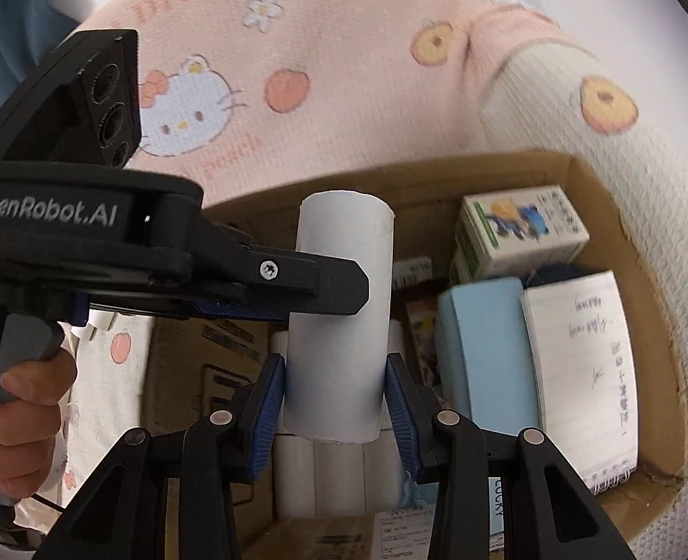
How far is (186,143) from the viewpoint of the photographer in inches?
15.22

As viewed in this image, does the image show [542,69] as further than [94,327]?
No

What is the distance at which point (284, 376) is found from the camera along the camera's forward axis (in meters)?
0.114

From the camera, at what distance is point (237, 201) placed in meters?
0.191

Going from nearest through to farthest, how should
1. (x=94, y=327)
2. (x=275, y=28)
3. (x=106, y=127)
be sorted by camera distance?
(x=106, y=127) → (x=275, y=28) → (x=94, y=327)

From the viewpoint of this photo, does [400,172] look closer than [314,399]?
No

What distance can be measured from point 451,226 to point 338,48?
10.23 inches

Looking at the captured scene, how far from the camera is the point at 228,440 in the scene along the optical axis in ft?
0.227

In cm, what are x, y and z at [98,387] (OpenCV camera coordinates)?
(-39.2, 17.4, 33.3)

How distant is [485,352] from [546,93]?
22.0 cm

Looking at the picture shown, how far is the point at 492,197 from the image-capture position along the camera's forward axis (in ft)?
0.558

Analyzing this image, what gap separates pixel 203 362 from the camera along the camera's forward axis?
0.173 meters

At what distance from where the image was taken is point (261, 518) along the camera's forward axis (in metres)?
0.174

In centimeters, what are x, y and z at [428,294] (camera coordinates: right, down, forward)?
(8.2, 1.4, 28.0)

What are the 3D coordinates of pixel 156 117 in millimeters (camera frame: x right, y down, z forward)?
(-287, -252, 342)

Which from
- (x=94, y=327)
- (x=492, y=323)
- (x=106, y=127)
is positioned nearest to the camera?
(x=106, y=127)

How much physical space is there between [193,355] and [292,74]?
35.7cm

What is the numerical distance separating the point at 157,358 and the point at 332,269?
116 mm

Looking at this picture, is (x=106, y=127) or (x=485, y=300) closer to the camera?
(x=106, y=127)

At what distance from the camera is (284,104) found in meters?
0.355

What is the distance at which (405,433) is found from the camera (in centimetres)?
8.1

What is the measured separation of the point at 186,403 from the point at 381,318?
12.5cm

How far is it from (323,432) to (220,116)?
1.404ft
